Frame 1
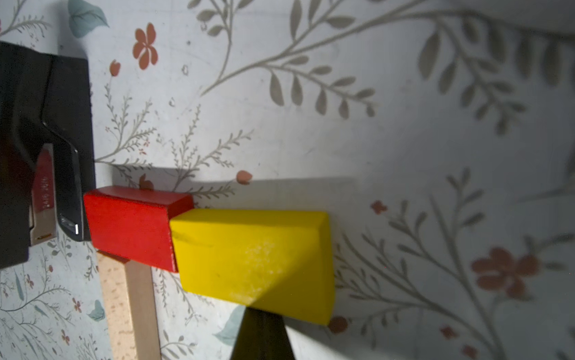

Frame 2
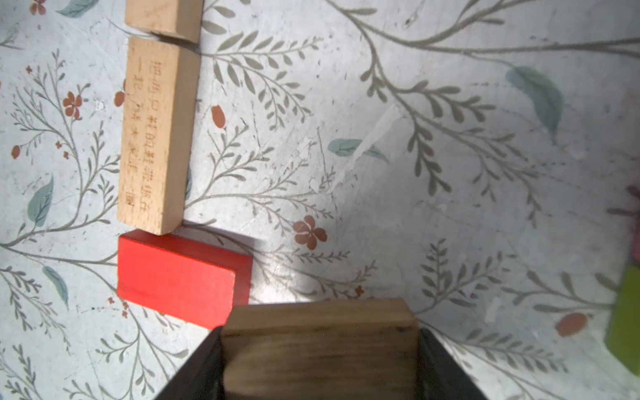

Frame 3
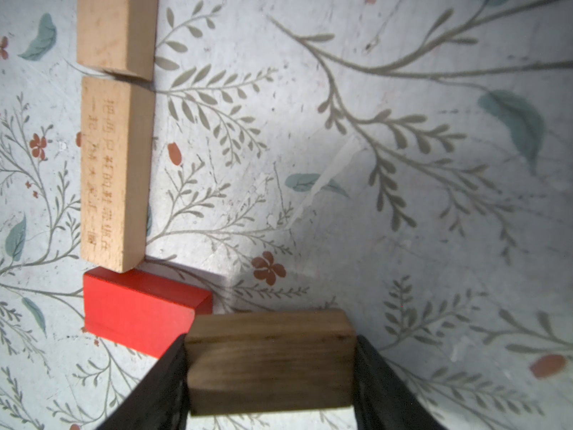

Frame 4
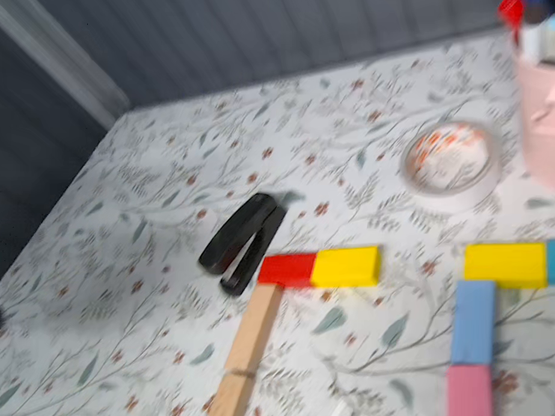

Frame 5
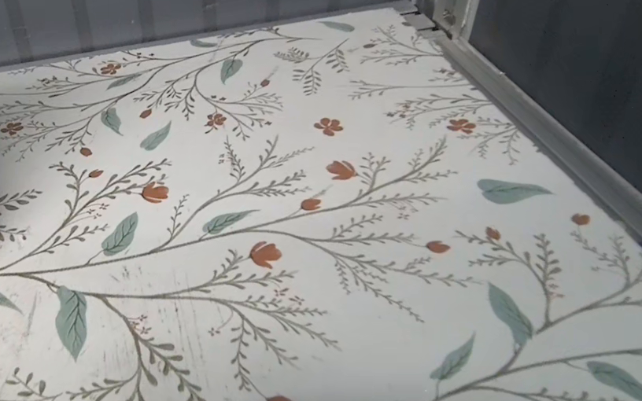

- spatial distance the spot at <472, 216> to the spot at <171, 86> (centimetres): 21.6
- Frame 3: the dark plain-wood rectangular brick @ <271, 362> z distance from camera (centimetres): 7.9
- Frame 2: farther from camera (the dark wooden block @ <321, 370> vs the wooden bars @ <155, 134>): wooden bars
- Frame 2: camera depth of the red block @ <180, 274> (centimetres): 12.5
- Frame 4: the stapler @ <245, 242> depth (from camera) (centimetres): 42.2
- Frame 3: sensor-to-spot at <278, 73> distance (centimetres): 9.1
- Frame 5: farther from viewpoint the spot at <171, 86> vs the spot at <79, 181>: spot at <171, 86>
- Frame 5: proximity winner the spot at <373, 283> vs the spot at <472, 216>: spot at <373, 283>
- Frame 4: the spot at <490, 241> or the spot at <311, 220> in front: spot at <490, 241>
